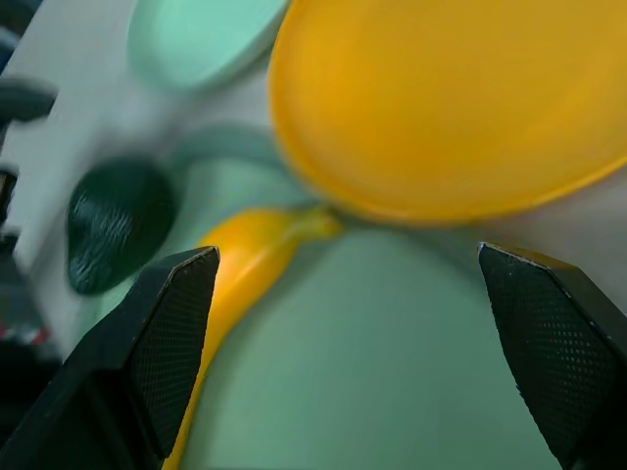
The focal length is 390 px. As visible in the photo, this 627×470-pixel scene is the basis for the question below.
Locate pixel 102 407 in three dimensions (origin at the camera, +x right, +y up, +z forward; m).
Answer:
(-0.030, -0.026, 0.057)

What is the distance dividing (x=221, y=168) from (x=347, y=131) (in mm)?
84

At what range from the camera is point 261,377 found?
6.88 inches

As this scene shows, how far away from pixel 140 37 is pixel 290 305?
27.3 centimetres

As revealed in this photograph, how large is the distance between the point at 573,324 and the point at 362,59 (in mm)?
170

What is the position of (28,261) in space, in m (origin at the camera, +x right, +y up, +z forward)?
(-0.255, -0.025, 0.350)

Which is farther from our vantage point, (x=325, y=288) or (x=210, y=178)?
(x=210, y=178)

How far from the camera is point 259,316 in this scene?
0.604ft

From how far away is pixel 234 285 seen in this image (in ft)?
0.544

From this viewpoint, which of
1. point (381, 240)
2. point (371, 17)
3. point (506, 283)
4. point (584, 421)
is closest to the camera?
point (584, 421)

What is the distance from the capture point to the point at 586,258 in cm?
12.3

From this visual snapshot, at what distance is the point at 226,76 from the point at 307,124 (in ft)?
0.277

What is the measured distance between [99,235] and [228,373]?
0.344 feet

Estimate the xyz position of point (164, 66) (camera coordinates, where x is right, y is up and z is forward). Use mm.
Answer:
(-111, 131, 297)

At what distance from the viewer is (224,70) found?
0.238 meters

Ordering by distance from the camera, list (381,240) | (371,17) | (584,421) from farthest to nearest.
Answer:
(371,17) > (381,240) > (584,421)

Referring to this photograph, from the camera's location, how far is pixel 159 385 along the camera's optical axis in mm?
66

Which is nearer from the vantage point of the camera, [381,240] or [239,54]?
[381,240]

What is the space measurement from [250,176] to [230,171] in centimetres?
1.7

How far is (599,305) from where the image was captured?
6.5cm

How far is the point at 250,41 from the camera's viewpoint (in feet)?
0.760

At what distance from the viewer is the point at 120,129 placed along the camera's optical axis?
1.049 ft

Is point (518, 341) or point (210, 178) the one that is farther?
point (210, 178)
